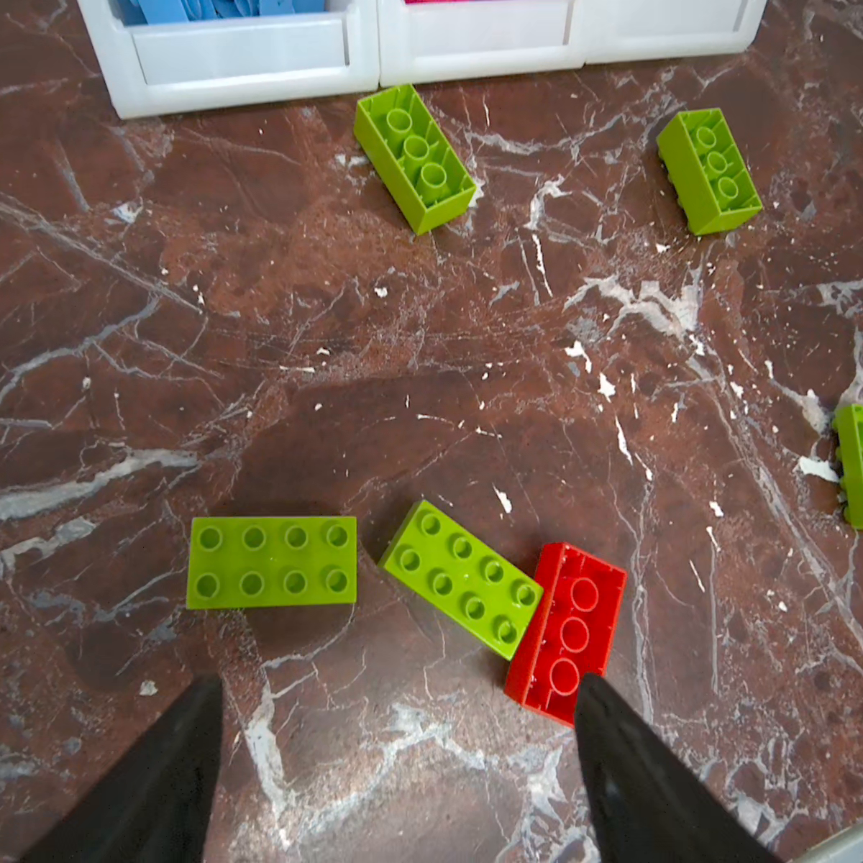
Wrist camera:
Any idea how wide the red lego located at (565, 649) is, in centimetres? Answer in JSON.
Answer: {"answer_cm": 3.6}
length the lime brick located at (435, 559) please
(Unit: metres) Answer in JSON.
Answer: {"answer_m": 0.065}
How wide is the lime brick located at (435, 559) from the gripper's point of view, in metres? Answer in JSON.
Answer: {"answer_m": 0.031}
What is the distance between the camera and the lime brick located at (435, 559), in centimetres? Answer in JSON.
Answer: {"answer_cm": 20.0}
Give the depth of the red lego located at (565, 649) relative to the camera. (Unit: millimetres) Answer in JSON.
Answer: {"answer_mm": 200}
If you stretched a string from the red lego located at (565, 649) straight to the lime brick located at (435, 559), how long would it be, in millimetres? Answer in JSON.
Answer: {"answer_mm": 64}
